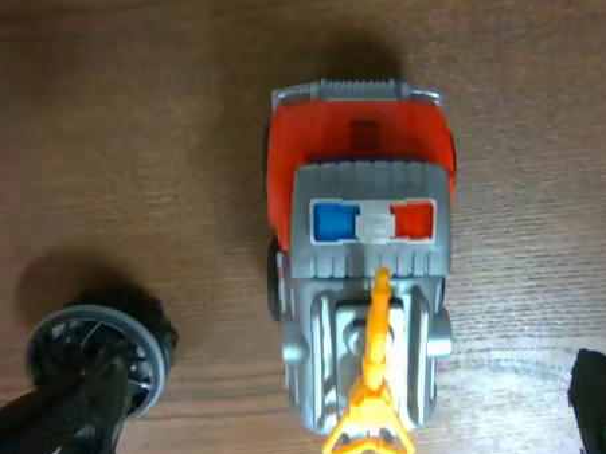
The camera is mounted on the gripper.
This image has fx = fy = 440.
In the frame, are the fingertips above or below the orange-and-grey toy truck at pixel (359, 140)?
below
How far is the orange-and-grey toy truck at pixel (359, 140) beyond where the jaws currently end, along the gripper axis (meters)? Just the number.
0.049
